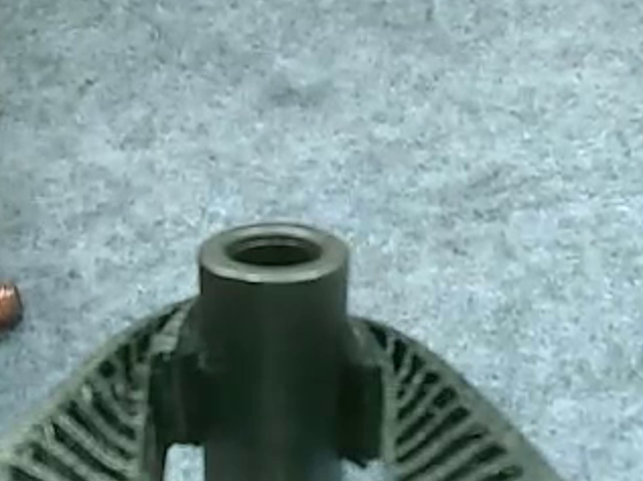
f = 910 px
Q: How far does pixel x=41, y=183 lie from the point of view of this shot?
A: 22.0 cm
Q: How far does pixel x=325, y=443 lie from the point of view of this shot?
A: 11.8 cm
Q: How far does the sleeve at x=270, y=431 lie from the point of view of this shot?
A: 11.5 cm
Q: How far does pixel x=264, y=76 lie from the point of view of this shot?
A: 22.9 cm
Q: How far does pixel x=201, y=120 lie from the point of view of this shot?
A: 22.5 cm
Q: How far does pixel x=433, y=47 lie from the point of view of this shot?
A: 23.1 cm
